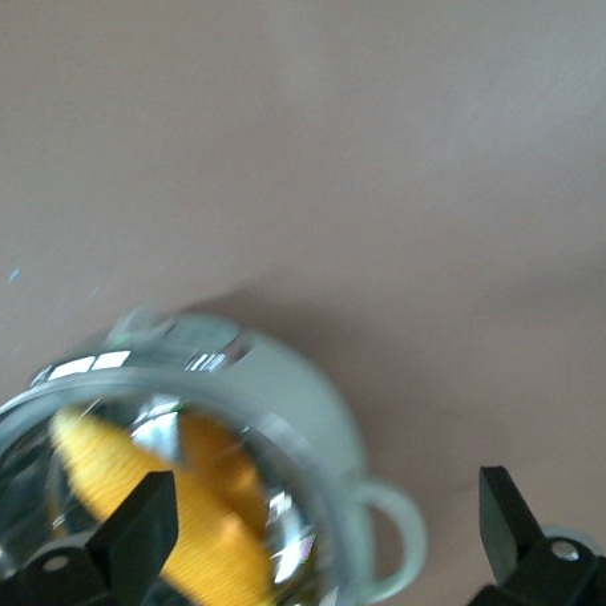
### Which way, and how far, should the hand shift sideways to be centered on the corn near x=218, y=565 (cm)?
Left 7.2 cm

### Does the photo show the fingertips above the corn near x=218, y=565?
Yes

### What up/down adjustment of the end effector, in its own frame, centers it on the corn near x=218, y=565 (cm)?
Down 11.4 cm

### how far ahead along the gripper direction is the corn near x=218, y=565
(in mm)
118 mm

